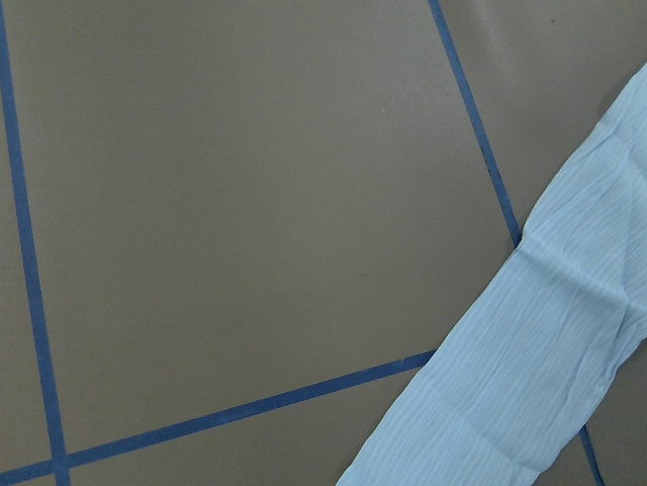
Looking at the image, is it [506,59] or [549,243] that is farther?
[506,59]

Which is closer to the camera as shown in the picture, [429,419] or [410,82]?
[429,419]

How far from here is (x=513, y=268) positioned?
412mm

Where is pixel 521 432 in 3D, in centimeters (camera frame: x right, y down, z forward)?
(16.0, 15.2, 38.1)

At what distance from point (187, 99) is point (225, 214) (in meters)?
0.110

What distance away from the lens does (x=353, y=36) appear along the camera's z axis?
447mm

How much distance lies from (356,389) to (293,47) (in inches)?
12.20

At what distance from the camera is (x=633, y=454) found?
0.388 m

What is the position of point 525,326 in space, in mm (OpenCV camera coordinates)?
(172, 69, 402)

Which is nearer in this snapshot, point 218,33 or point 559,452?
point 559,452

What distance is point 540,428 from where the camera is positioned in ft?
1.259

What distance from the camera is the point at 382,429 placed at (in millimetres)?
370

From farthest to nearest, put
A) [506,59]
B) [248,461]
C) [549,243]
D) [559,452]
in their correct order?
[506,59] → [549,243] → [559,452] → [248,461]

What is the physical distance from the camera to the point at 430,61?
17.73 inches

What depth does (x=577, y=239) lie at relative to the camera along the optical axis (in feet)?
1.393

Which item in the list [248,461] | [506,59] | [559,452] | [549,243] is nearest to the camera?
[248,461]

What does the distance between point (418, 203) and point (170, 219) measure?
8.37 inches

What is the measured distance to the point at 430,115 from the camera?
1.434 ft

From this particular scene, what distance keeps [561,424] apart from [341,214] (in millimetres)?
252

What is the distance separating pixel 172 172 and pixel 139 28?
5.57 inches

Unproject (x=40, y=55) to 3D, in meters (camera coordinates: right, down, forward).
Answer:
(-0.246, -0.166, 0.407)

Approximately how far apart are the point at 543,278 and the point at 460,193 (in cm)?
10.3

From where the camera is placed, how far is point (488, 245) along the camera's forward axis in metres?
0.416
